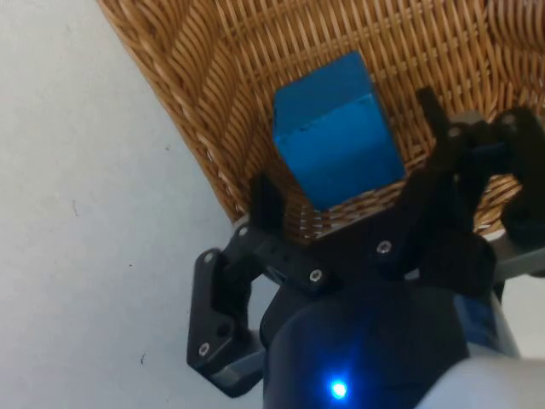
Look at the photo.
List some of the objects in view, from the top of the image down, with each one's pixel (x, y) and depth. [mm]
- brown wicker basket: [217, 67], 256 mm
- blue cube: [331, 130], 237 mm

